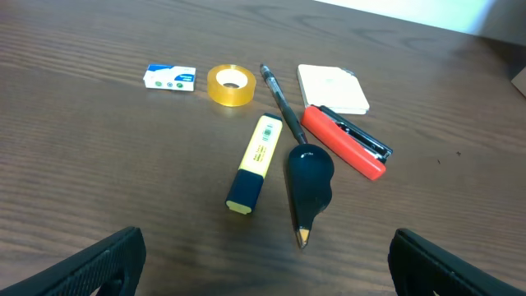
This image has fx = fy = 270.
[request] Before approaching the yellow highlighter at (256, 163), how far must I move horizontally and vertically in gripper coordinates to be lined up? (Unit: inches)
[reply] left: 0.3 inches, then down: 1.8 inches
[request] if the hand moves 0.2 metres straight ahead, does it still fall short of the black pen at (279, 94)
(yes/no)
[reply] yes
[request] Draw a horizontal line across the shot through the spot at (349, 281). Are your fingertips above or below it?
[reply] above
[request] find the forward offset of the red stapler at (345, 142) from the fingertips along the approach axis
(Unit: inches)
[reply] 6.9 inches
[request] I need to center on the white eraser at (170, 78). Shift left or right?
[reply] left
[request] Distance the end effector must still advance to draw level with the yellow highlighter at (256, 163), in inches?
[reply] 5.5 inches
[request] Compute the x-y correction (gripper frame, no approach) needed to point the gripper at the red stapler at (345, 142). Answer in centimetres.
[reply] right: 8.3 centimetres, then down: 4.2 centimetres
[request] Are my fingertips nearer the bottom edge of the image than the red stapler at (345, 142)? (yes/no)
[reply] yes
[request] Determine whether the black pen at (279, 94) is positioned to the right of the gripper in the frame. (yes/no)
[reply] yes
